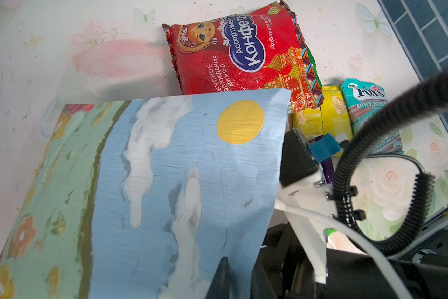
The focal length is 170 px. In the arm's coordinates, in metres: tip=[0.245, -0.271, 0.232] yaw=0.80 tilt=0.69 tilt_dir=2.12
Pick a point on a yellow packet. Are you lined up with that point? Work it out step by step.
Yellow packet: pixel (336, 119)
Where the gripper would land if lowered vertically: (239, 259)
Gap right in the picture ≈ 0.231 m
Gap up in the picture ≈ 0.171 m
Picture right, in the arm's axes = (cos(yaw), sin(yaw)) = (cos(0.80), sin(0.80)) = (0.697, 0.717)
Picture up, in the arm's axes = (-sin(yaw), cos(yaw)) = (-0.717, 0.697)
Move = gap right × picture right + gap up × picture up = 0.231 × (0.697, 0.717) + 0.171 × (-0.717, 0.697) = (0.038, 0.285) m
Goal = tip + move = (0.245, -0.271) + (0.038, 0.285) = (0.283, 0.014) m
Length of the move = √(0.038² + 0.285²) = 0.288 m
Lined up (within 0.02 m)? 0.288 ≥ 0.02, so no
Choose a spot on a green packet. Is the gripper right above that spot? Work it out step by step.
Green packet: pixel (365, 95)
Where the gripper would land if lowered vertically: (239, 259)
Gap right in the picture ≈ 0.302 m
Gap up in the picture ≈ 0.223 m
Picture right, in the arm's axes = (cos(yaw), sin(yaw)) = (cos(0.80), sin(0.80)) = (0.697, 0.717)
Picture up, in the arm's axes = (-sin(yaw), cos(yaw)) = (-0.717, 0.697)
Move = gap right × picture right + gap up × picture up = 0.302 × (0.697, 0.717) + 0.223 × (-0.717, 0.697) = (0.051, 0.372) m
Goal = tip + move = (0.245, -0.271) + (0.051, 0.372) = (0.296, 0.101) m
Length of the move = √(0.051² + 0.372²) = 0.375 m
Lined up (within 0.02 m)? 0.375 ≥ 0.02, so no
